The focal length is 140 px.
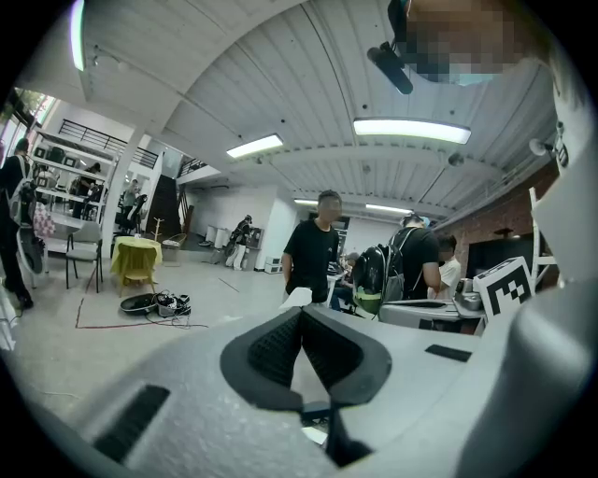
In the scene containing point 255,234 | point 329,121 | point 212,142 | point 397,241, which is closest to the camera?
point 397,241

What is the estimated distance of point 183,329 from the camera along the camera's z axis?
109.7cm

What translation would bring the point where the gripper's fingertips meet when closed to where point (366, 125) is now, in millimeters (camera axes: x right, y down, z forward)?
(691, -1224, 1039)

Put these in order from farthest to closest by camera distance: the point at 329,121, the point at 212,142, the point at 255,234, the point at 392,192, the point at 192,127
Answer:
1. the point at 255,234
2. the point at 392,192
3. the point at 212,142
4. the point at 192,127
5. the point at 329,121

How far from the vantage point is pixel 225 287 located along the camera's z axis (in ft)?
8.218

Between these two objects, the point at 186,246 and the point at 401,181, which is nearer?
the point at 401,181

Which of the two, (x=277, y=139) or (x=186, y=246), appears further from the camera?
(x=186, y=246)

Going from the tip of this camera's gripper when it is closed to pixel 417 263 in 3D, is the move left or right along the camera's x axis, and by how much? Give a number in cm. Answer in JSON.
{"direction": "right", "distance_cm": 68.7}

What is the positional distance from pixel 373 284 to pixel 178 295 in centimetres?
243.5

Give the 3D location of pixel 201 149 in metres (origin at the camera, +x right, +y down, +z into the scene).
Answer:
(-2.426, -2.194, 2.740)

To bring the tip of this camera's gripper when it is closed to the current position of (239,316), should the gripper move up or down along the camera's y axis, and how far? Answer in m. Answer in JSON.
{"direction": "down", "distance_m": 1.045}

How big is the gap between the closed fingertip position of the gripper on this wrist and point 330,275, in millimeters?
2271

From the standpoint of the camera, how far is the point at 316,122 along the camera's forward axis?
170.0cm

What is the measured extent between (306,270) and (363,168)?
8.323 ft

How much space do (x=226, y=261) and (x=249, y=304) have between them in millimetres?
2115

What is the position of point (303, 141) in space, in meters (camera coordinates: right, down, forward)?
(0.068, -1.698, 2.187)

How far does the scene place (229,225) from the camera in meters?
4.819

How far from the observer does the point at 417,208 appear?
3112mm

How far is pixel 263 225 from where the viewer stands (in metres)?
4.276

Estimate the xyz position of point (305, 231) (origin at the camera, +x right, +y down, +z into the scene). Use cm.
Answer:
(4.3, -5.3, 106.0)

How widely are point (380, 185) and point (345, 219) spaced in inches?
90.29

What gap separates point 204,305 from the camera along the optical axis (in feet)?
5.472

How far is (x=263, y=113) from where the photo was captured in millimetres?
1646

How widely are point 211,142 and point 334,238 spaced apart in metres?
3.333

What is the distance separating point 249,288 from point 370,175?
354.7 centimetres

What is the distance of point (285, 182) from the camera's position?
4.151 meters

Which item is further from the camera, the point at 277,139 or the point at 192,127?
the point at 192,127
